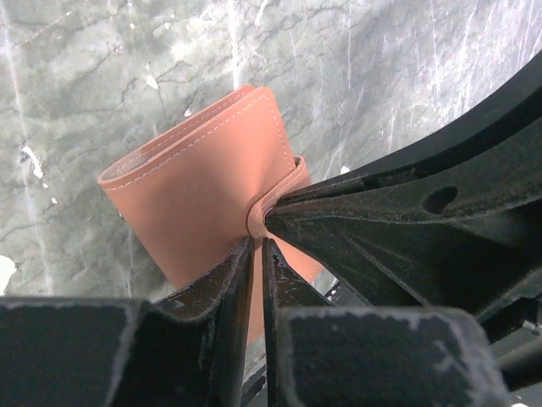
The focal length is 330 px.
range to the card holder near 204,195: 5.0 in
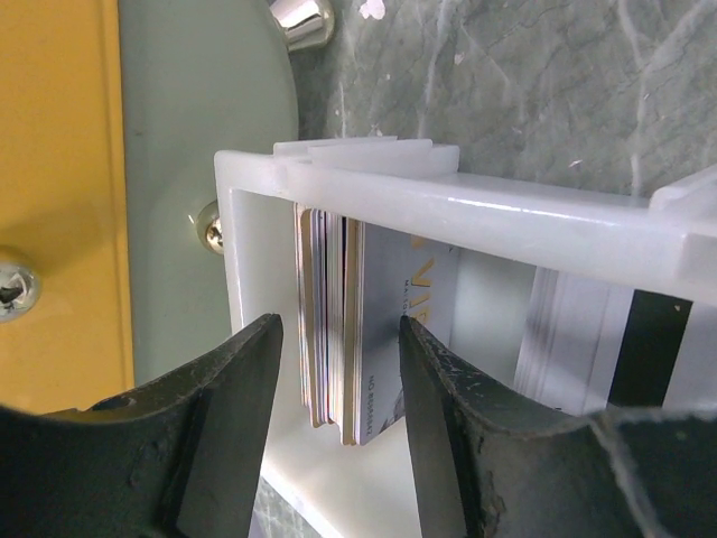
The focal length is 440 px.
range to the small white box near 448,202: 3.1 in
